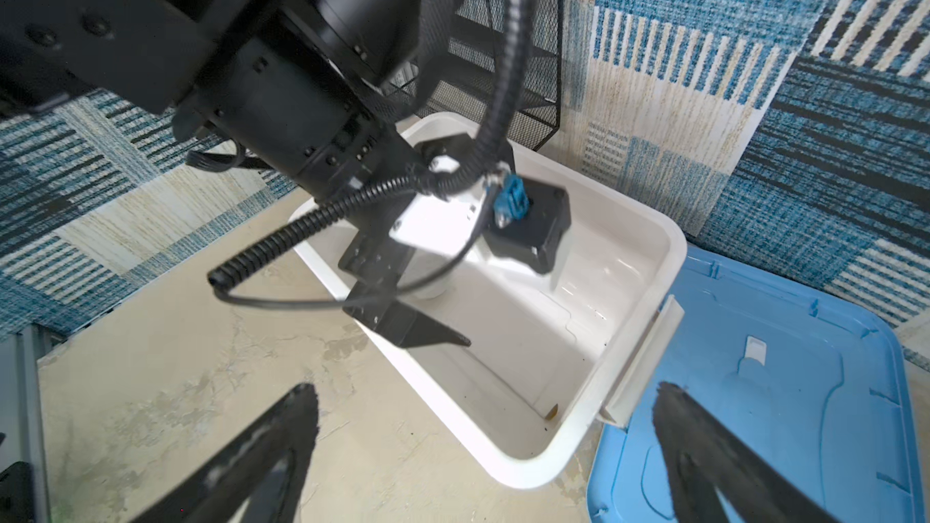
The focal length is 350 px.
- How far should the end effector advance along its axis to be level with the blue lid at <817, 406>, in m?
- 0.163m
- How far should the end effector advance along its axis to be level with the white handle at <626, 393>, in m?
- 0.089m
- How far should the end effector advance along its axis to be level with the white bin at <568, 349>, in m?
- 0.235m
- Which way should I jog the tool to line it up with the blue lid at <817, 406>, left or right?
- right
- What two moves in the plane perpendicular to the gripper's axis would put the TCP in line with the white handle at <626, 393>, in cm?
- right: 9.3cm; down: 11.3cm
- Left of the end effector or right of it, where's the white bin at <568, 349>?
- right
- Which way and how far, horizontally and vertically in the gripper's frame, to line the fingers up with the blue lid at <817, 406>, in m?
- right: 0.338m; down: 0.234m
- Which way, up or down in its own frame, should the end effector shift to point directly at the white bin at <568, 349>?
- down
